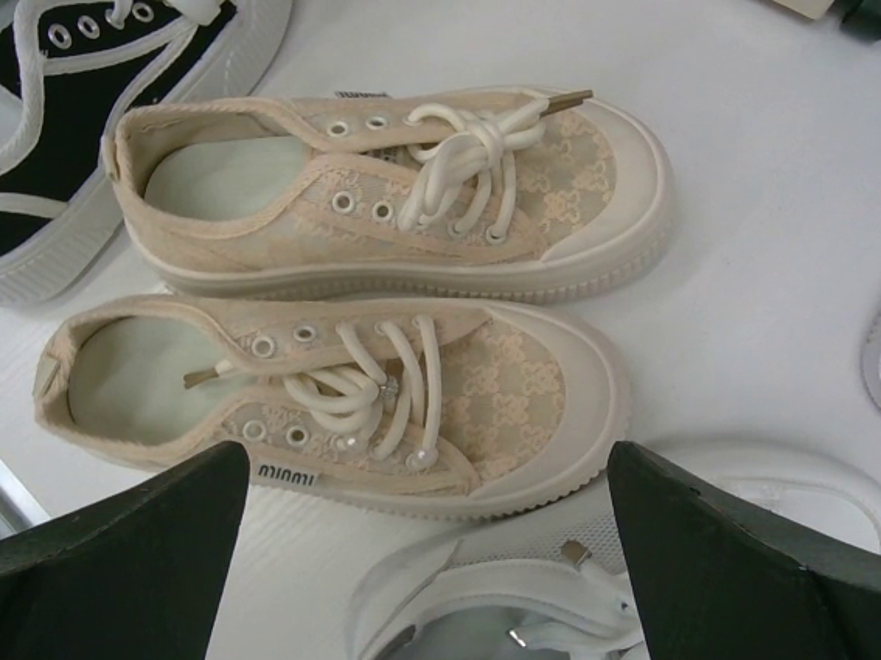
<question>Would shoving the shoe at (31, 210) leftward bring it closer to the middle of the picture?</question>
<answer>no</answer>
<question>Sweeping across the picture rightward, which of the shoe or the beige sneaker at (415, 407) gets touched first?</question>
<answer>the shoe</answer>
